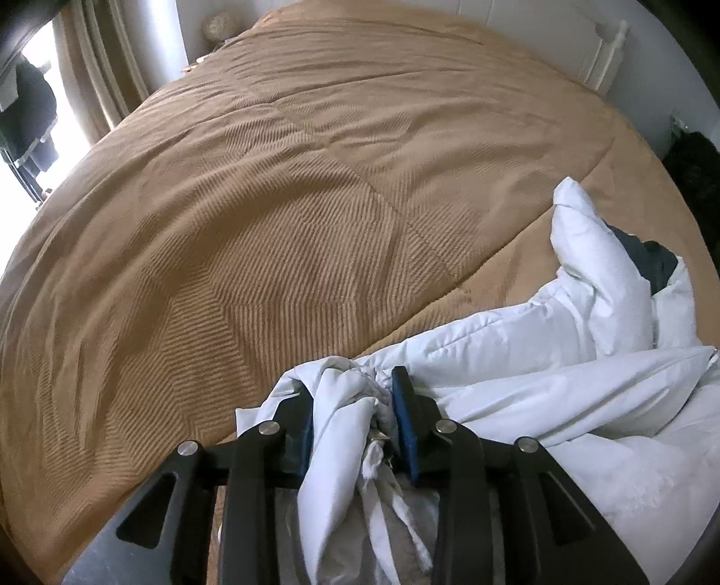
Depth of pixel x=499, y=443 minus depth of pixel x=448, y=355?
-4.9 centimetres.

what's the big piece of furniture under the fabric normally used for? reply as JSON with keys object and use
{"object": "bed", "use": "sleeping or resting"}

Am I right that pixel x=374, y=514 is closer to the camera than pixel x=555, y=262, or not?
Yes.

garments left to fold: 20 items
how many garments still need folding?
20 items

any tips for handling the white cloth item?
Keep a firm pinch on the bunched fabric and lift slowly so it doesn't slip or snag.

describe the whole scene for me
A black two-jaw gripper is pinching a bunched-up piece of white fabric at the bottom of the view. The fabric lies on a bed with a tan, ribbed cover. A curtain and a bright opening with something dark hanging by it are at the upper left, and there's a pale wall behind the bed.

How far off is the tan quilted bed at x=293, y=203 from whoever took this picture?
15.7 centimetres.

